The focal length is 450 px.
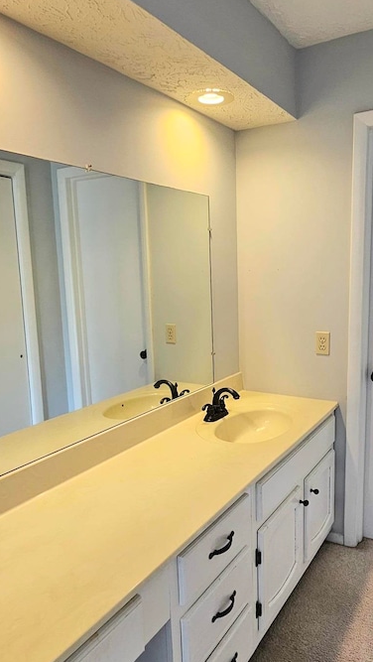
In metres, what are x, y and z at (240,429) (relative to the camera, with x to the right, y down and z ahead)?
(0.26, 0.45, 2.04)

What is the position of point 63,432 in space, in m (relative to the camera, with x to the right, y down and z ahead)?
(-0.39, 0.32, 1.45)

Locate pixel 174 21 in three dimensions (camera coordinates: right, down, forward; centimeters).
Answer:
(-3, -88, 128)

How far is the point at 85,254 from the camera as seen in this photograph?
5.07ft

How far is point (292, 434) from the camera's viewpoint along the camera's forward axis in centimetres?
174

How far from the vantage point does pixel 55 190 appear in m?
1.40

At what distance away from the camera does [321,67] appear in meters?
2.02

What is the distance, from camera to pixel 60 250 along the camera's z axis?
1438 mm

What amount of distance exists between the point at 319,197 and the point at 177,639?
184cm

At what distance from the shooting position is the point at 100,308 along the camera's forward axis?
163 cm

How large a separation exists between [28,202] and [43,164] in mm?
129

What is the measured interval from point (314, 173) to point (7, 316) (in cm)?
155

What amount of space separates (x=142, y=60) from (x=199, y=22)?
22cm

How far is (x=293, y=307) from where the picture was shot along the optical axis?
2238mm

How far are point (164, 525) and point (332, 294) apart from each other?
140cm

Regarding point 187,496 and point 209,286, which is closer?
point 187,496

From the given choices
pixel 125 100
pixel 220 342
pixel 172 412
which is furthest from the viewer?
pixel 220 342

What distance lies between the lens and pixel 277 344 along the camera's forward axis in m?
2.31

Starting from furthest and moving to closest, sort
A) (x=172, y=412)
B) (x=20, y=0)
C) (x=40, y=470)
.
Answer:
1. (x=172, y=412)
2. (x=40, y=470)
3. (x=20, y=0)

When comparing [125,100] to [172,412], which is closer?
[125,100]

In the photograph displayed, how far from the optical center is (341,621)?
1.79 meters

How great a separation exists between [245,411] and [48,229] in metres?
1.20

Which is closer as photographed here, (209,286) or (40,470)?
(40,470)
